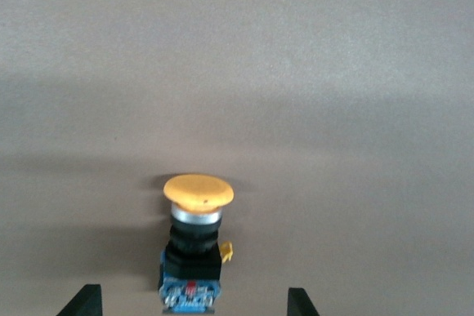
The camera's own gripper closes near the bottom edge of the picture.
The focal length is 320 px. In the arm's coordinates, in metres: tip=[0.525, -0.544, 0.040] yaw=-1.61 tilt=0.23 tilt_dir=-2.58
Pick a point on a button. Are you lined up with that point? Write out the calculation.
Button: at (194, 242)
Where the gripper would land: (192, 286)
Error right in the image ≈ 0.002 m
Error up in the image ≈ 0.028 m
Image right, in the arm's axes = (cos(yaw), sin(yaw)) = (cos(-1.61), sin(-1.61)) = (-0.039, -0.999)
Image up, in the arm's axes = (-sin(yaw), cos(yaw)) = (0.999, -0.039)
Move = error right · image right + error up · image up = 0.002 · (-0.039, -0.999) + 0.028 · (0.999, -0.039) = (0.028, -0.003) m
Target = tip + move = (0.525, -0.544) + (0.028, -0.003) = (0.553, -0.547) m
Length of the move = √(0.028² + (-0.003)²) = 0.028 m
Lined up (within 0.02 m)? 0.028 ≥ 0.02, so no
